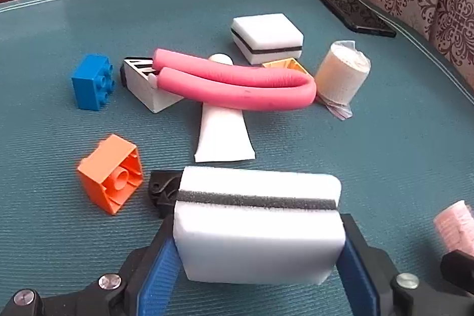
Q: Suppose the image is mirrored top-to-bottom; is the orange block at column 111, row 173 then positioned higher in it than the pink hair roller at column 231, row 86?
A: Yes
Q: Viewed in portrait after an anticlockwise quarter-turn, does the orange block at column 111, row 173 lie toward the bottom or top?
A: Bottom
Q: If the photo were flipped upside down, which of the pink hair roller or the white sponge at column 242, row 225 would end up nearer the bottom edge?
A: The pink hair roller
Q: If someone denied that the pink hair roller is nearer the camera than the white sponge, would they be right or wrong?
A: Right
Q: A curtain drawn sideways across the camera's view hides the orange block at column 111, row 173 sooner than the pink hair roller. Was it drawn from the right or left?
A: Left
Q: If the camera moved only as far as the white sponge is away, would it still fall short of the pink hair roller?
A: Yes
